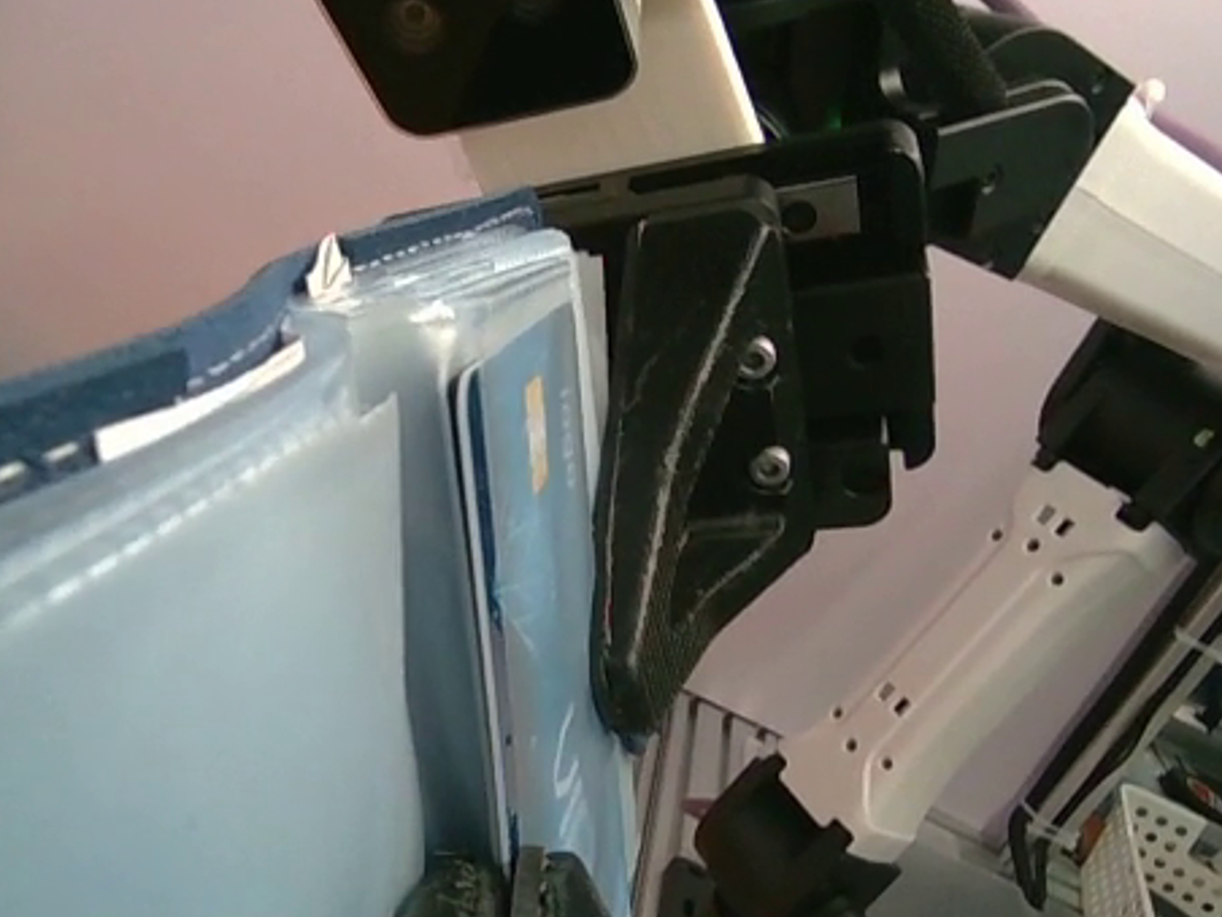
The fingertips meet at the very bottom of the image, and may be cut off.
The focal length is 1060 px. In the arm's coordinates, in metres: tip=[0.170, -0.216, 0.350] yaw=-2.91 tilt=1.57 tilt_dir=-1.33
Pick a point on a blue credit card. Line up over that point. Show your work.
Blue credit card: pixel (563, 772)
Where the gripper would land: (504, 911)
Gap right in the image ≈ 0.006 m
Gap up in the image ≈ 0.021 m
Image right, in the arm's axes = (cos(yaw), sin(yaw)) = (cos(-2.91), sin(-2.91)) = (-0.973, -0.230)
Image up, in the arm's axes = (-sin(yaw), cos(yaw)) = (0.230, -0.973)
Move = gap right × image right + gap up × image up = 0.006 × (-0.973, -0.230) + 0.021 × (0.230, -0.973) = (-0.001, -0.022) m
Goal = tip + move = (0.170, -0.216) + (-0.001, -0.022) = (0.169, -0.238) m
Distance to move = √((-0.001)² + (-0.022)²) = 0.022 m
Lined up before the move (within 0.02 m)? 0.022 ≥ 0.02, so no
